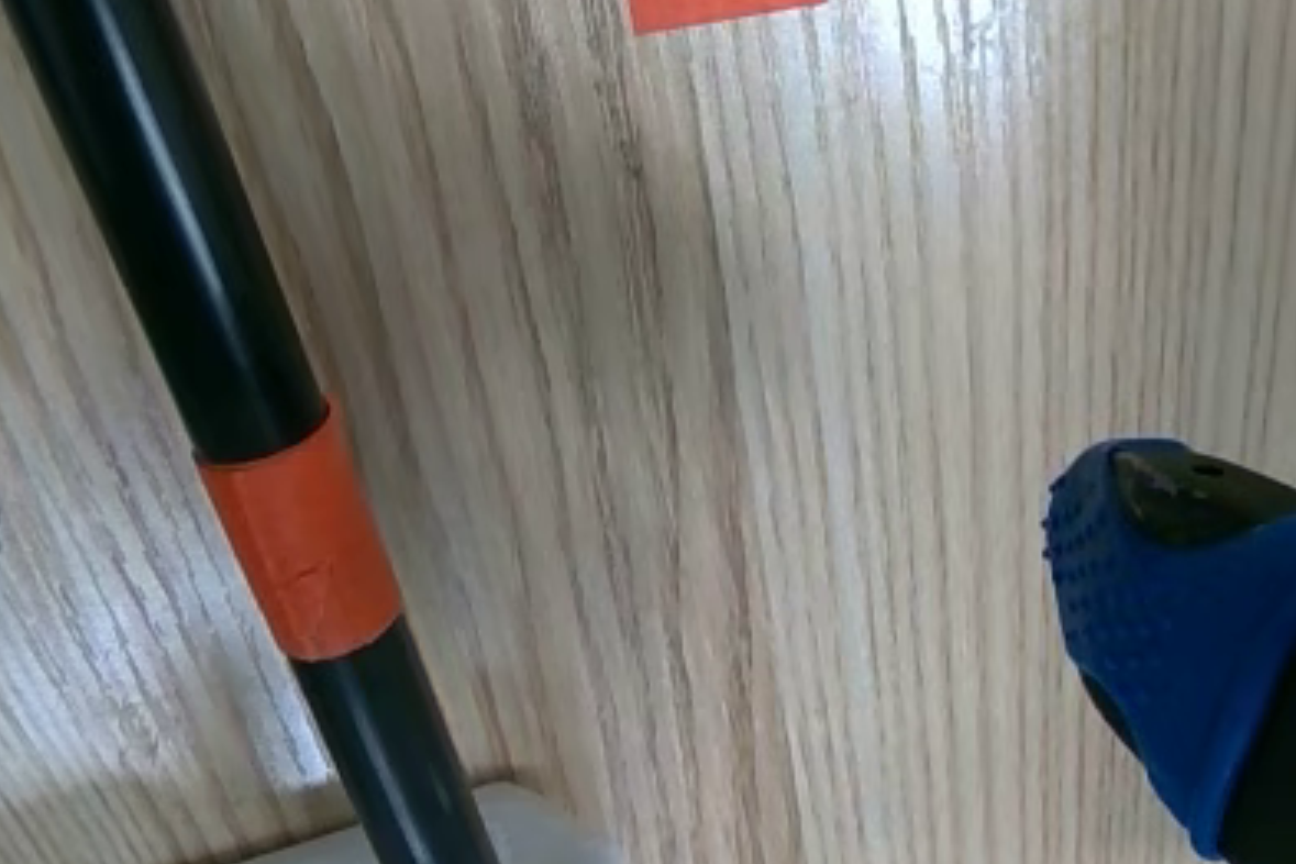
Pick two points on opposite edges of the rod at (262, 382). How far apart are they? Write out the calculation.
Physical span ≈ 1.1 cm
Edges: (183, 414), (309, 364)
Span in the image = √((309 − 183)² + (414 − 364)²) = 136 px
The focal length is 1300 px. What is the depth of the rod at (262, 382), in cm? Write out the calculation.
Depth = focal length × physical span ÷ span in the image = 1300 × 1.1 ÷ 136 = 10.5 cm
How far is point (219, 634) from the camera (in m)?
0.151
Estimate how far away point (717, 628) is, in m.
0.171
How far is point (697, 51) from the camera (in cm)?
12.9
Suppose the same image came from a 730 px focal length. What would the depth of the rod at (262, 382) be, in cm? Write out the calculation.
Depth = focal length × physical span ÷ span in the image = 730 × 1.1 ÷ 136 = 5.9 cm
